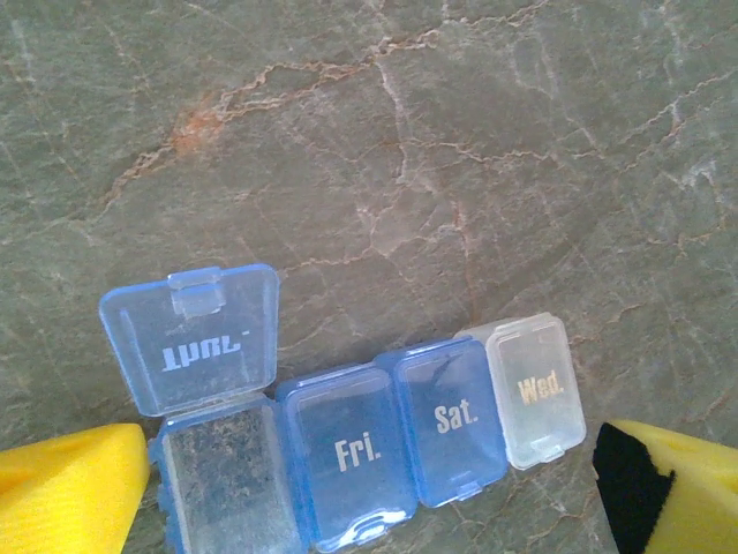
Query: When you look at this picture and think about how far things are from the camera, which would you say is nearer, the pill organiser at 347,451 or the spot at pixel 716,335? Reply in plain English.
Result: Of the two, the pill organiser at 347,451 and the spot at pixel 716,335, the one nearest the camera is the pill organiser at 347,451.
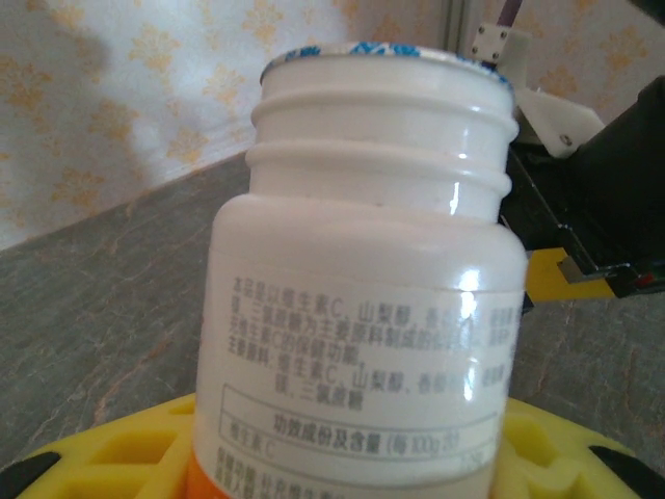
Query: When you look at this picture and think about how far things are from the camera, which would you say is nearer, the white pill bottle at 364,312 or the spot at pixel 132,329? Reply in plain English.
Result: Of the two, the white pill bottle at 364,312 and the spot at pixel 132,329, the one nearest the camera is the white pill bottle at 364,312.
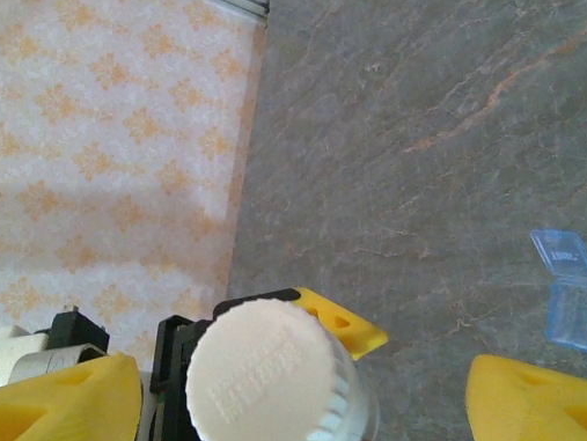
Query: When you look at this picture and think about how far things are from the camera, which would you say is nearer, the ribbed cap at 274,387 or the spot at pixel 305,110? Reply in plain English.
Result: Of the two, the ribbed cap at 274,387 and the spot at pixel 305,110, the one nearest the camera is the ribbed cap at 274,387.
